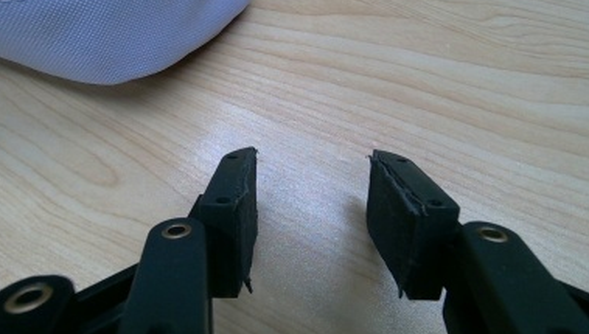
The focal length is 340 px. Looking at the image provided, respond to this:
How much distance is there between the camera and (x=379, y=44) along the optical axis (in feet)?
0.500

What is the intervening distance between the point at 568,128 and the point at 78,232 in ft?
0.592

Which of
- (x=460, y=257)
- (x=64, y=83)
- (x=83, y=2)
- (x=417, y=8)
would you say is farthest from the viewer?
(x=417, y=8)

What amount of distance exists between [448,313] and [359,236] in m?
0.040

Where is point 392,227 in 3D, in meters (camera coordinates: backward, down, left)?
(-0.079, 0.014, -0.023)

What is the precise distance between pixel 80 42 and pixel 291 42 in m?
0.083

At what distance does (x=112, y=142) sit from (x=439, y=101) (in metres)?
0.127

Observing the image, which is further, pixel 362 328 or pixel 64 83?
pixel 64 83

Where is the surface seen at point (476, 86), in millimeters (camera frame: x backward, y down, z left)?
(-142, -34, -76)

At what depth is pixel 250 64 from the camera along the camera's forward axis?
0.143 m

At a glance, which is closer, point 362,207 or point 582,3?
point 362,207

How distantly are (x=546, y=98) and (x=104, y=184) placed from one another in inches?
6.83

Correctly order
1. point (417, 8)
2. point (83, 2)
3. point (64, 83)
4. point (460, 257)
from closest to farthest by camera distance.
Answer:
point (460, 257), point (83, 2), point (64, 83), point (417, 8)

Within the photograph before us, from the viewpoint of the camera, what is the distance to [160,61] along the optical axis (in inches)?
4.66

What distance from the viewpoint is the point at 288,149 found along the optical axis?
0.122m

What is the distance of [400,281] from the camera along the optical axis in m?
0.076

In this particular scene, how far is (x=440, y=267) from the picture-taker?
0.234ft

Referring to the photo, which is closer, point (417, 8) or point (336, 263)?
point (336, 263)

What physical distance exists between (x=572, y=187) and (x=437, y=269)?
0.276 ft

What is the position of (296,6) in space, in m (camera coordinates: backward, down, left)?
(-0.163, -0.077, -0.001)

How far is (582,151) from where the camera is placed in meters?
0.128

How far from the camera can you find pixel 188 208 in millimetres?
110

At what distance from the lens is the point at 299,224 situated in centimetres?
10.9
